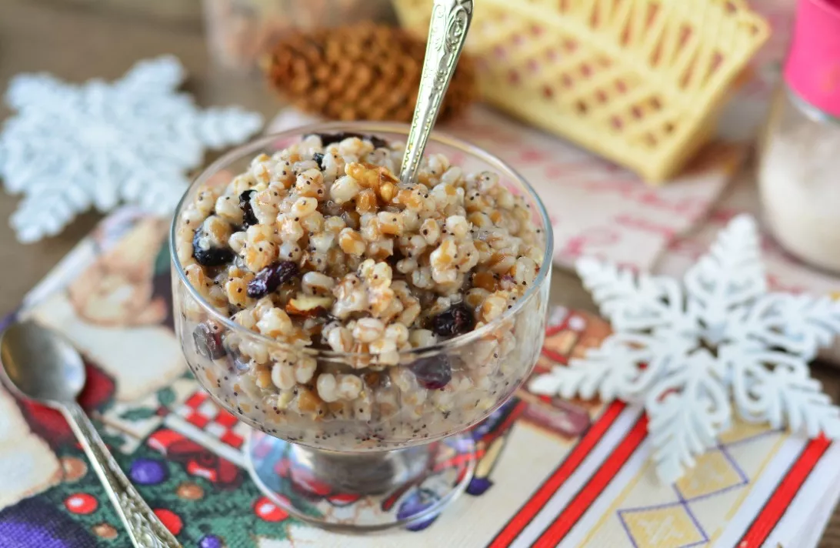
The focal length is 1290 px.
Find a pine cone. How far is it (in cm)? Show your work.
Pixel: (359, 74)
Endpoints: (265, 64), (475, 85)
Apparent span = sqrt((475 - 265)**2 + (85 - 64)**2) = 211 px
Real span ~ 8.2 cm
Depth = focal length * real span / apparent span = 1290 * 8.2 / 211 = 50.1 cm
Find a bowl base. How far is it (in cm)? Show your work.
Pixel: (362, 482)
Endpoints: (251, 476), (468, 482)
Apparent span = sqrt((468 - 251)**2 + (482 - 476)**2) = 217 px
Real span ~ 6.2 cm
Depth = focal length * real span / apparent span = 1290 * 6.2 / 217 = 36.9 cm
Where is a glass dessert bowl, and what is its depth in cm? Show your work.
Pixel: (358, 314)
Endpoints: (341, 126), (382, 526)
Apparent span = sqrt((382 - 341)**2 + (526 - 126)**2) = 402 px
Real span ~ 10.2 cm
Depth = focal length * real span / apparent span = 1290 * 10.2 / 402 = 32.7 cm
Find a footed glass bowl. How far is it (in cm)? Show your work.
Pixel: (392, 412)
Endpoints: (251, 426), (547, 301)
Apparent span = sqrt((547 - 251)**2 + (426 - 301)**2) = 321 px
Real span ~ 8.2 cm
Depth = focal length * real span / apparent span = 1290 * 8.2 / 321 = 33.0 cm
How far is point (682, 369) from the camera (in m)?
0.402
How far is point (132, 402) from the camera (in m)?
0.392
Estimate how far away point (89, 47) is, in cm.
58.0
